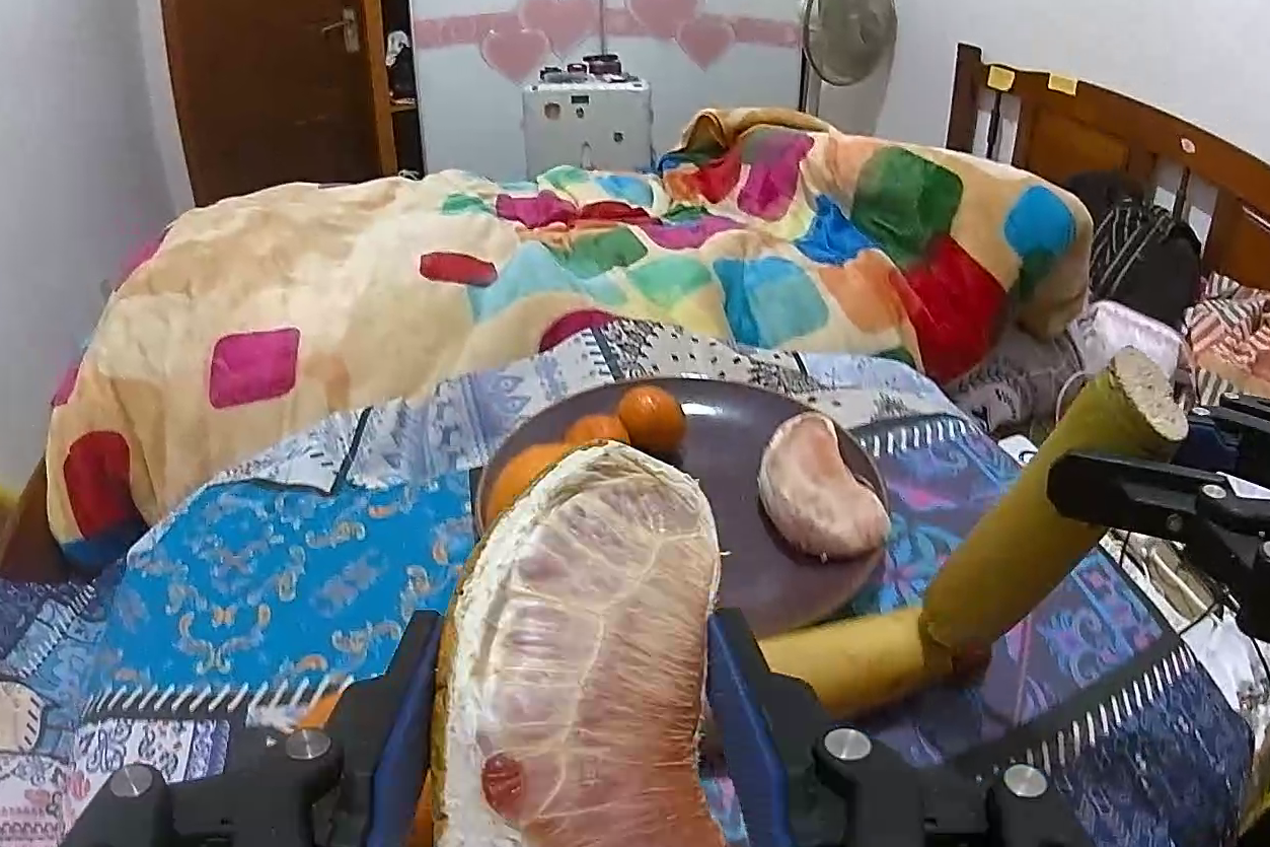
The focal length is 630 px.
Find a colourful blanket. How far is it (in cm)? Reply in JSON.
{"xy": [276, 308], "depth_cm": 55.0}
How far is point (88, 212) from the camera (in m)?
1.39
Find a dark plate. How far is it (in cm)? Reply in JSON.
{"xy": [782, 588], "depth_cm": 24.8}
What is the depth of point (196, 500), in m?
0.38
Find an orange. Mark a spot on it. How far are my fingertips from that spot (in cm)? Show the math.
Where the fingertips would meet: at (579, 629), depth ≈ 13.1 cm
Orange: at (654, 419), depth ≈ 31.7 cm
Ahead = object depth − fingertip depth = 31.7 − 13.1 = 18.6 cm
Right of the fingertips ≈ 3.8 cm
Down from the fingertips ≈ -5.9 cm
Total distance = √(ahead² + right² + down²) = √(18.6² + 3.8² + (-5.9)²) = 19.9 cm
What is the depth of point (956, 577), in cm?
17.4
